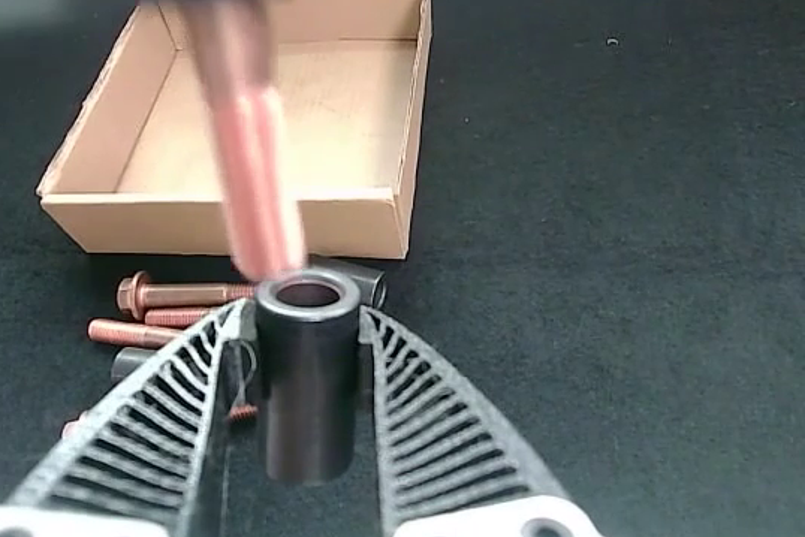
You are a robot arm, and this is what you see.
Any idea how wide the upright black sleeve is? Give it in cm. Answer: approx. 1.8 cm
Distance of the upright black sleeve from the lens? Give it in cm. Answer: approx. 11.9 cm
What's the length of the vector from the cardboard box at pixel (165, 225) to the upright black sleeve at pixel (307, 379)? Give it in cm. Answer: approx. 19.5 cm
